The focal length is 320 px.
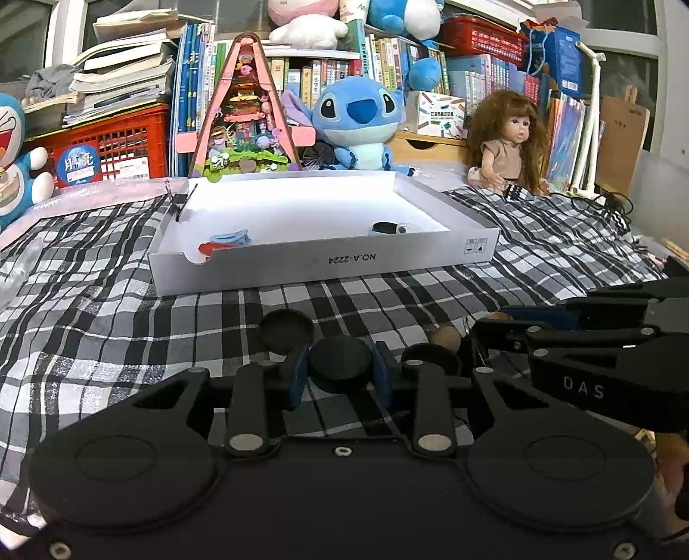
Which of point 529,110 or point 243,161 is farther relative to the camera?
point 529,110

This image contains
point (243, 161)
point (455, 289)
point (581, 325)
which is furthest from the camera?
point (243, 161)

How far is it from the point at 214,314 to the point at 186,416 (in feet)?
0.447

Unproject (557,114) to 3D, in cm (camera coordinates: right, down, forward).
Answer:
(55.8, -40.7, 62.0)

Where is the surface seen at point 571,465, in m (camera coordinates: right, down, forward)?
(0.045, 0.038, 0.042)

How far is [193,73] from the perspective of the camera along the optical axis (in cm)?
43.8

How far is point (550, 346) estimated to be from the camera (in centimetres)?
12.5

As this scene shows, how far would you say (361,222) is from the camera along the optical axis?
0.346 meters

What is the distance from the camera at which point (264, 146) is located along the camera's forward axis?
454 millimetres

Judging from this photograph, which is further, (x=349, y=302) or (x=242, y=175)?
(x=242, y=175)

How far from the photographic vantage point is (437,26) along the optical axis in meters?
0.574

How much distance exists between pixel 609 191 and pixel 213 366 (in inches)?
38.57

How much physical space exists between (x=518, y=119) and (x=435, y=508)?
680 millimetres

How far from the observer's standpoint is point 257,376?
0.089 m

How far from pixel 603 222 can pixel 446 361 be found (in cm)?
52.6

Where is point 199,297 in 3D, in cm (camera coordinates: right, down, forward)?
(-9.9, 1.7, 20.6)

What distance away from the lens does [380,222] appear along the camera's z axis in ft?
1.087

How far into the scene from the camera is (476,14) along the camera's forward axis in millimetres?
644

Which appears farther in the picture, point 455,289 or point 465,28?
point 465,28

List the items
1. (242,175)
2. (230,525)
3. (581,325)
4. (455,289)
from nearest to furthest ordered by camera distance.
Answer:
(230,525) < (581,325) < (455,289) < (242,175)

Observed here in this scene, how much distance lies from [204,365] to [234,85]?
429mm

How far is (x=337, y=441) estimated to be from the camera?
6.1 centimetres

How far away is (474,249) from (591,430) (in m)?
0.241
